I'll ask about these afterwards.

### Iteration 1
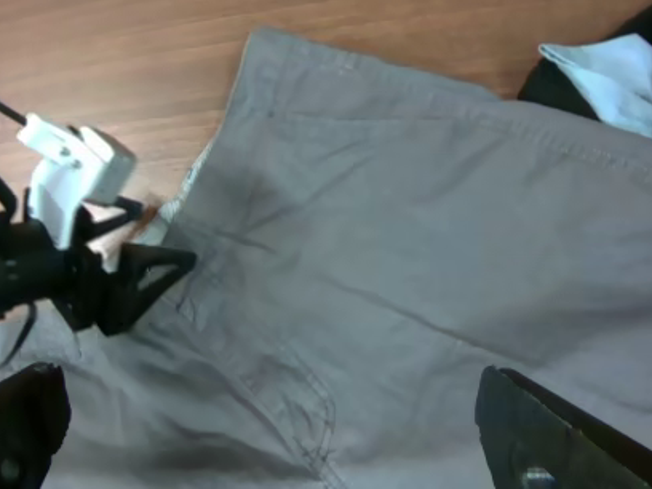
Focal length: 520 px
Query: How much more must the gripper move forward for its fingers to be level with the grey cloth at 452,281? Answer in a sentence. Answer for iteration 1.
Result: That'd be 25.0 cm.

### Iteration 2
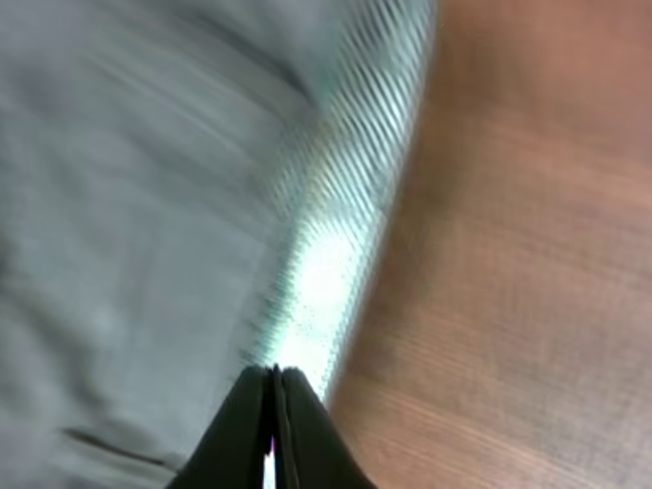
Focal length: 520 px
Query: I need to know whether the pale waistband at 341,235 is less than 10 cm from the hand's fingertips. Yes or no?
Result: yes

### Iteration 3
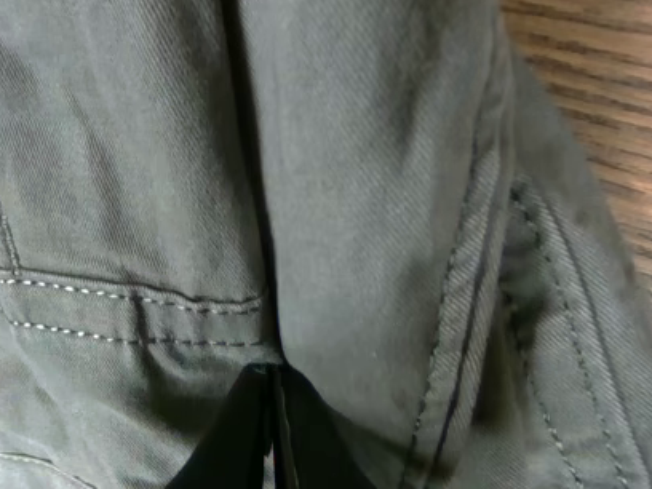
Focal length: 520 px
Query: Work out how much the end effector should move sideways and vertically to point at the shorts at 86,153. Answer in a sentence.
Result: You'd go 3.6 cm to the left and 3.7 cm up.
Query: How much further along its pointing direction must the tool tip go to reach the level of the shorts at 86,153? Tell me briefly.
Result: Estimated 2.5 cm.
